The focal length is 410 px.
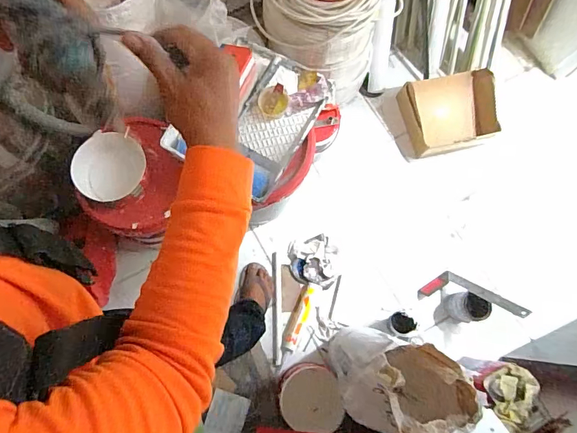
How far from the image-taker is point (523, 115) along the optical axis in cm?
149.9

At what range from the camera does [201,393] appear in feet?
1.08

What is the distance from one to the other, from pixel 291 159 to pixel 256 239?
1.445ft

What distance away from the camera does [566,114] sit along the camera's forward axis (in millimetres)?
1569

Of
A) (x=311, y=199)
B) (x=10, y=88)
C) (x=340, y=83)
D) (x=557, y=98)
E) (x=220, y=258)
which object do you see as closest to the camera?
(x=220, y=258)

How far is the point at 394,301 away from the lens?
1.28 meters

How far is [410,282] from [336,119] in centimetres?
55.7

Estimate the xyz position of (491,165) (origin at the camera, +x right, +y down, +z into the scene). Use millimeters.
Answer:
(675, -170, 1427)

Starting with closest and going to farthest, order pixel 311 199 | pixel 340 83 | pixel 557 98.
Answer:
1. pixel 340 83
2. pixel 311 199
3. pixel 557 98

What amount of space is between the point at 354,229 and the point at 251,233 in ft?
1.13

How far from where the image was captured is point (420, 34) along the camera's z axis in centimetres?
149.7

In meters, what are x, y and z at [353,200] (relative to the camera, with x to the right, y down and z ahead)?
(0.219, -0.056, 1.414)

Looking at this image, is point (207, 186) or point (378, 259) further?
point (378, 259)

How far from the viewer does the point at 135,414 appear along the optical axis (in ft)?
0.87

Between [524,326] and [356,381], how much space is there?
768 millimetres

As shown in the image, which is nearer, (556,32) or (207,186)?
(207,186)

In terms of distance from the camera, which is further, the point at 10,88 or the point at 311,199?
the point at 311,199

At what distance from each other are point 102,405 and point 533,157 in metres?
1.61

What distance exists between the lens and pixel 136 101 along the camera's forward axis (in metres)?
1.00

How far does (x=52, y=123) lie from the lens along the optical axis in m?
0.89

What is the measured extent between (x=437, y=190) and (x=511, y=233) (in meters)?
0.30

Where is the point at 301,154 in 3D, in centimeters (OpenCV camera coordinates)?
(2.8, -14.6, 95.9)

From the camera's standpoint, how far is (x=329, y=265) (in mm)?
1267
